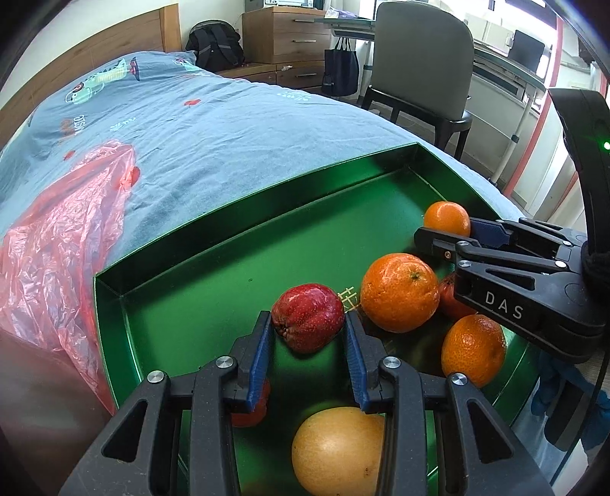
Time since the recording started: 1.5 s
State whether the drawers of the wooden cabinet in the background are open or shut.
The drawers are shut.
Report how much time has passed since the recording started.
1.5 seconds have passed since the recording started.
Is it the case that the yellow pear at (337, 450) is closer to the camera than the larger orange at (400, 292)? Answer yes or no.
Yes.
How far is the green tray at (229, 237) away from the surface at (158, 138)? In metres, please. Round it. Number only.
0.27
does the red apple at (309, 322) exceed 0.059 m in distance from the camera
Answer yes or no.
Yes.
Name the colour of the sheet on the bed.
Light blue
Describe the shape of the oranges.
The oranges are round.
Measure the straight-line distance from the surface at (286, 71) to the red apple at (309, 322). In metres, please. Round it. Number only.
1.59
